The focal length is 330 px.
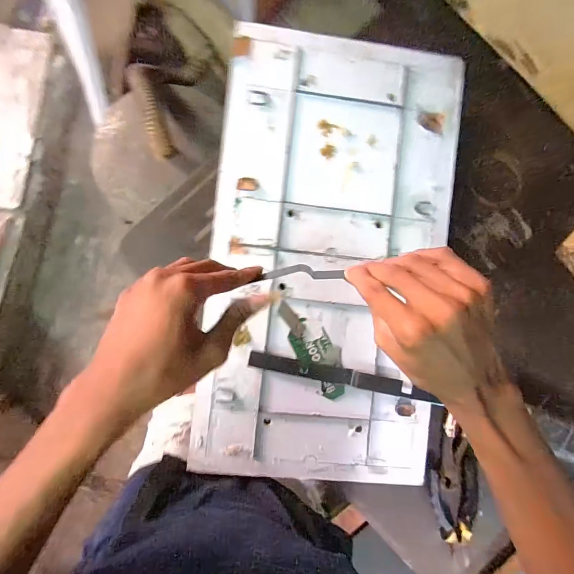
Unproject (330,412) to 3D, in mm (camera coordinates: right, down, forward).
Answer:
(61, 178, 464)

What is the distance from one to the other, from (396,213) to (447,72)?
221 millimetres

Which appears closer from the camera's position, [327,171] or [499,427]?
[499,427]

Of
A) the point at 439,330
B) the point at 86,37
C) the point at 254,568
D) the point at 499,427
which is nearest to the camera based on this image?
the point at 439,330

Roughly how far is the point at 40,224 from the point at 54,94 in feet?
1.478

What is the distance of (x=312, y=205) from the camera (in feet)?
1.545

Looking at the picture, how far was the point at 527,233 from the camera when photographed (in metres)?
0.510

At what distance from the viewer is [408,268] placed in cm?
24.5

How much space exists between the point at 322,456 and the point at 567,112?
485mm

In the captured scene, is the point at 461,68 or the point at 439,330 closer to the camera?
the point at 439,330

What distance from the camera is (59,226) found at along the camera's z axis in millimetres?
1228

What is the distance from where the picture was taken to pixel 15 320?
1114mm

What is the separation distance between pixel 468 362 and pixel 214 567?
0.253 meters

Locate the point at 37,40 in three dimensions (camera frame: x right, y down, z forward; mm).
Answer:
(-800, -790, 1048)

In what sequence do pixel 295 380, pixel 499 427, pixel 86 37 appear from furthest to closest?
pixel 86 37
pixel 295 380
pixel 499 427

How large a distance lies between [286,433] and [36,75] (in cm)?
135.8

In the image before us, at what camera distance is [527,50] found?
0.303m

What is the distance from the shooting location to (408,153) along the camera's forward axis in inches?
18.82

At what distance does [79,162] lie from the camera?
124.8cm

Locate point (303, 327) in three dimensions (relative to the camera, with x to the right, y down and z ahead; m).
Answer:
(0.024, 0.057, 0.462)

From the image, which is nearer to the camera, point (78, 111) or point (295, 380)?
point (295, 380)

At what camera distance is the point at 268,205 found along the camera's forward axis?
1.505ft

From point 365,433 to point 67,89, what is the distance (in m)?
1.454
